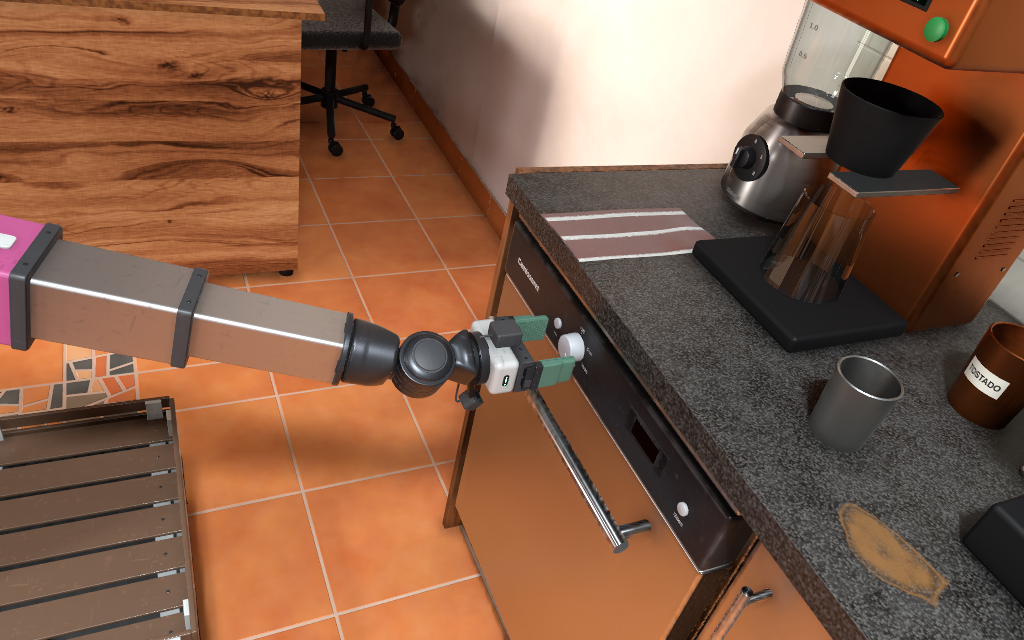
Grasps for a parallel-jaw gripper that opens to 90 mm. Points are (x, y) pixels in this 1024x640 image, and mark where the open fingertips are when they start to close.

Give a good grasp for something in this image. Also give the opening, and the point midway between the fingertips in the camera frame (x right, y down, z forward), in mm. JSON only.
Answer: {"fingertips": [[816, 375], [898, 421]], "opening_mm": 89, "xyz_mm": [358, 81, 784]}

